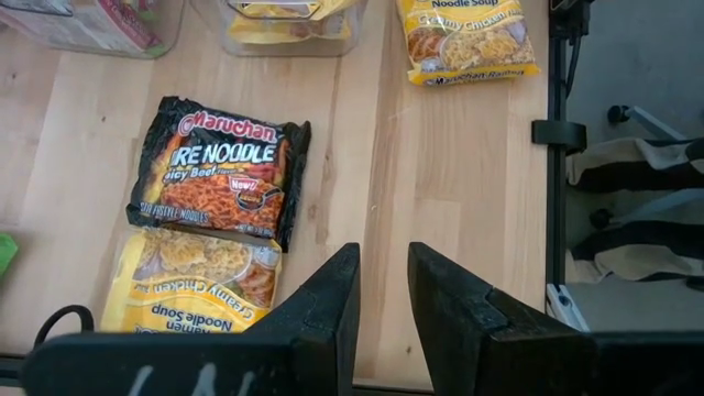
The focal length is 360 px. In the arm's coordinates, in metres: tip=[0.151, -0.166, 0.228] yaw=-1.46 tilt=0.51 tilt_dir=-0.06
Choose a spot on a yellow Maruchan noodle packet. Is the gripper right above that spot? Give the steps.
Yellow Maruchan noodle packet: pixel (468, 40)
Going straight down, the gripper lands at: (343, 260)
Offset right in the image ~ 0.119 m
Offset up in the image ~ 0.213 m
Image right, in the arm's axes = (cos(yaw), sin(yaw)) = (cos(-1.46), sin(-1.46)) = (0.111, -0.994)
Image up, in the arm's axes = (-sin(yaw), cos(yaw)) = (0.994, 0.111)
Move = offset right * image right + offset up * image up = 0.119 * (0.111, -0.994) + 0.213 * (0.994, 0.111) = (0.225, -0.095) m
New position = tip + move = (0.151, -0.166) + (0.225, -0.095) = (0.376, -0.261) m
Length of the move = sqrt(0.225**2 + (-0.095)**2) = 0.244 m
Lined up (within 0.02 m)? 0.244 >= 0.02, so no
